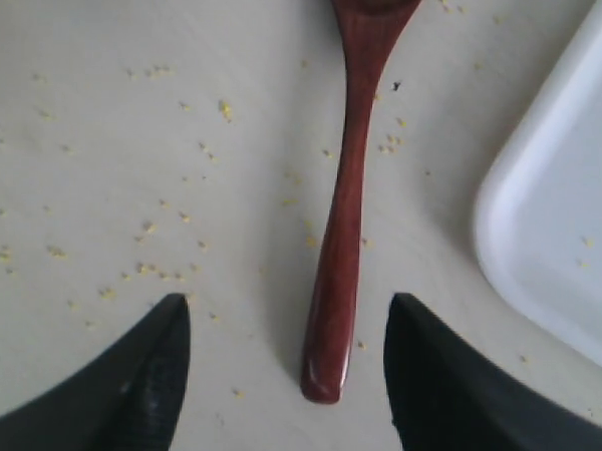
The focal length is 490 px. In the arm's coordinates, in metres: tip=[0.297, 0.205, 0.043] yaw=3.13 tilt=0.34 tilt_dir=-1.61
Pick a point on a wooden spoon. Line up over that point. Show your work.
Wooden spoon: pixel (372, 7)
Where the gripper would land: (285, 286)
Error right in the image ~ 0.027 m
Error up in the image ~ 0.095 m
Image right, in the arm's axes = (cos(yaw), sin(yaw)) = (cos(3.13), sin(3.13)) = (-1.000, 0.012)
Image up, in the arm's axes = (-sin(yaw), cos(yaw)) = (-0.012, -1.000)
Move = error right * image right + error up * image up = 0.027 * (-1.000, 0.012) + 0.095 * (-0.012, -1.000) = (-0.028, -0.095) m
New position = tip + move = (0.297, 0.205) + (-0.028, -0.095) = (0.269, 0.110) m
Distance to move = sqrt((-0.028)**2 + (-0.095)**2) = 0.099 m
Already lined up (within 0.02 m)? 0.099 >= 0.02, so no
